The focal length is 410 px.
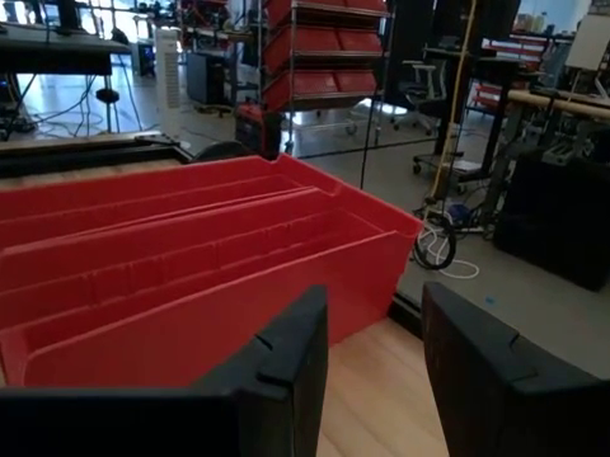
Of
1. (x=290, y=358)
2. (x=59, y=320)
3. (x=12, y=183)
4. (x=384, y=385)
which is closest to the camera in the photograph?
(x=290, y=358)

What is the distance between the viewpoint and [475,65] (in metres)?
2.854

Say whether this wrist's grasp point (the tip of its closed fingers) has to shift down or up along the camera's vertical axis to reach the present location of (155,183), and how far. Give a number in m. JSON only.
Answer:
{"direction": "up", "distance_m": 0.061}

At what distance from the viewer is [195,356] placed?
244 millimetres

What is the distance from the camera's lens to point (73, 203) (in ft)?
1.163

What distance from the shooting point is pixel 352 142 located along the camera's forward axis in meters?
4.116

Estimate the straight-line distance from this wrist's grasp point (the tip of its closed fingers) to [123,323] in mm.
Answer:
143

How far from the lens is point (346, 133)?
14.013 feet

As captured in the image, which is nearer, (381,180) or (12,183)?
(12,183)

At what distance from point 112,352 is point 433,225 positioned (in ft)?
7.775

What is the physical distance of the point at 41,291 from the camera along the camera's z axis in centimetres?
26.6

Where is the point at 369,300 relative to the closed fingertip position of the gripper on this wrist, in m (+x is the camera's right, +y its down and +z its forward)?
(0.038, 0.041, 0.236)

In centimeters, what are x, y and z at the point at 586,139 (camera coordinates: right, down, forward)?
(168.3, -53.6, 237.1)

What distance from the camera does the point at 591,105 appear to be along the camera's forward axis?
2275mm

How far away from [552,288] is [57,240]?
7.802 feet

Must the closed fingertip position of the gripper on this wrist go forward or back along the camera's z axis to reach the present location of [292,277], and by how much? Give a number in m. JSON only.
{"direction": "forward", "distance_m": 0.161}

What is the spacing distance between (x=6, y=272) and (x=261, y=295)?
150mm

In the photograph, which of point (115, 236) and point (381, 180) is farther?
point (381, 180)

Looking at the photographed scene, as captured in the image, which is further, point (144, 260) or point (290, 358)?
point (144, 260)

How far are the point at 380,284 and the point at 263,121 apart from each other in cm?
323.8

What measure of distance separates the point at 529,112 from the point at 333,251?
2.847 metres

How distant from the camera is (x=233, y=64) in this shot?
4578mm

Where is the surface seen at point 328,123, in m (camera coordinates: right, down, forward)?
(0.247, -1.069, 4.224)

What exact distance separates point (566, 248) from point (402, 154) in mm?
2066

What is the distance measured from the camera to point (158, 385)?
0.236 m

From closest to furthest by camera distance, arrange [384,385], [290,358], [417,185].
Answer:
[290,358] → [384,385] → [417,185]

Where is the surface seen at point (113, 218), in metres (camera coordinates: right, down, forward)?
(-0.169, -0.008, 0.375)
